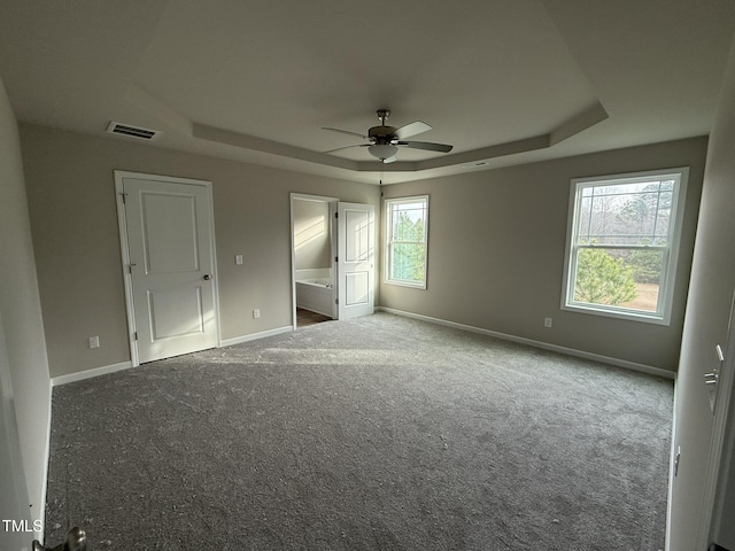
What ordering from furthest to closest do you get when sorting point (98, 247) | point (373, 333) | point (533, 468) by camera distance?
1. point (373, 333)
2. point (98, 247)
3. point (533, 468)

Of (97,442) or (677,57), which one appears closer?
(677,57)

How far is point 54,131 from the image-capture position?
300 centimetres

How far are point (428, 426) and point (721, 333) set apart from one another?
74.8 inches

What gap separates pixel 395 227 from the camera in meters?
6.09

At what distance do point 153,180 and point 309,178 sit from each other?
6.77 feet

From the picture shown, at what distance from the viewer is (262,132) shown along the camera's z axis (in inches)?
140

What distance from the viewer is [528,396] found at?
3.02 m

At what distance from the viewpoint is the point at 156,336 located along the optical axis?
12.4 ft

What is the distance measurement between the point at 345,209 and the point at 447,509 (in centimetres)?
446

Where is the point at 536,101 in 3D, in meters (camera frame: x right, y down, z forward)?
(1.39, -1.43, 2.74)

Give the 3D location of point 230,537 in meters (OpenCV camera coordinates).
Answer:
(-0.67, 1.28, 1.62)

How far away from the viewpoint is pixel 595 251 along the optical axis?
386 centimetres

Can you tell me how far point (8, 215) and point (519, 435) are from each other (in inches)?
139

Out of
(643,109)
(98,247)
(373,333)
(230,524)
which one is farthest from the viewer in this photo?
(373,333)

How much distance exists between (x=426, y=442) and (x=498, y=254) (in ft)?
10.1

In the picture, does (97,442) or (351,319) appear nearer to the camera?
(97,442)

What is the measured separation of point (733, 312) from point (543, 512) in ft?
5.16

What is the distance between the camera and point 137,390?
10.0 feet

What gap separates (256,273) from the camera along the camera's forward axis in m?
4.58

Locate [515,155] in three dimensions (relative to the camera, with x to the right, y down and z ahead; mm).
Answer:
(1733, -1409, 3920)

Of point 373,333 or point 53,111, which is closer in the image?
point 53,111

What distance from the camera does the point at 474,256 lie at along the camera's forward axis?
493 centimetres
